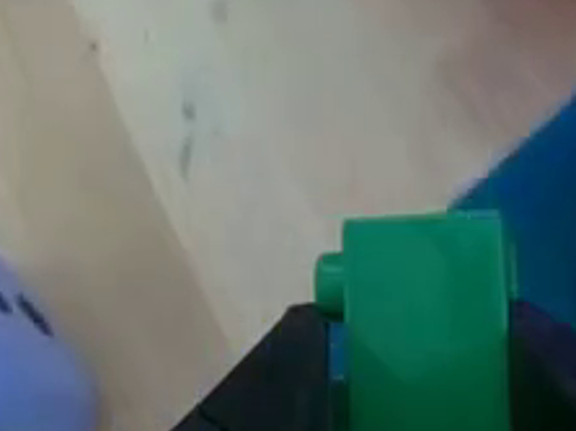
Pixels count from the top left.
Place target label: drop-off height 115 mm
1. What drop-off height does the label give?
The label gives a drop-off height of 115 mm.
2. Of the two, the point at (324, 19) and the green brick at (430, 380), which is closest to the camera?
The green brick at (430, 380)
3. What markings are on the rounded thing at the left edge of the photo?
Short dark marks
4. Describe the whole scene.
A green toy brick sits between dark gripper fingers near the bottom of the view, above a pale, slightly smudged surface. There is a flat blue area on the right and part of a rounded light blue or purple thing at the lower left. The picture is a bit blurry.
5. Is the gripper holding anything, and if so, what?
Yes, it appears to be holding a green toy brick between its dark fingers.
